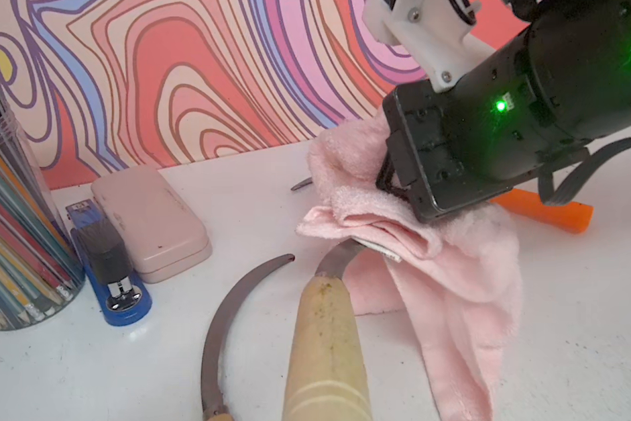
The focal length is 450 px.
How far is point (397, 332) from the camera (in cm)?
34.0
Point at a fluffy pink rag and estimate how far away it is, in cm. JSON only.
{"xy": [454, 280], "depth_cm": 26.8}
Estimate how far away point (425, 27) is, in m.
0.26
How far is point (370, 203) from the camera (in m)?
0.26
